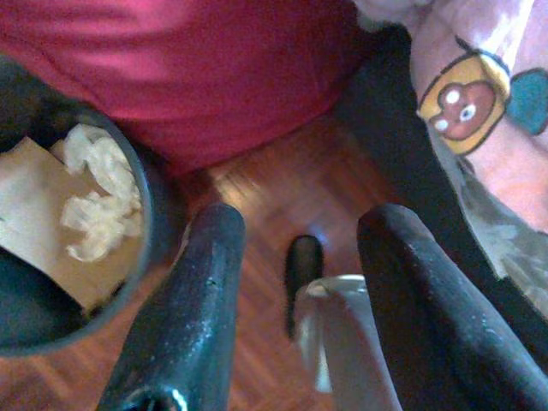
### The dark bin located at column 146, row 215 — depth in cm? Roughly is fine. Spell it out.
thirty-six centimetres

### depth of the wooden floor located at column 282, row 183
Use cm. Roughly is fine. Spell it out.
sixty-five centimetres

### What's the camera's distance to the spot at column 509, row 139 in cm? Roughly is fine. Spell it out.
twenty-eight centimetres

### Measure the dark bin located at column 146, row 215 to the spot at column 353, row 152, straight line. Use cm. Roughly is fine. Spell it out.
forty-two centimetres

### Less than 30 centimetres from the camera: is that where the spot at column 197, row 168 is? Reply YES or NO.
NO

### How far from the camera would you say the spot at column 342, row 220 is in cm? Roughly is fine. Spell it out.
sixty-five centimetres

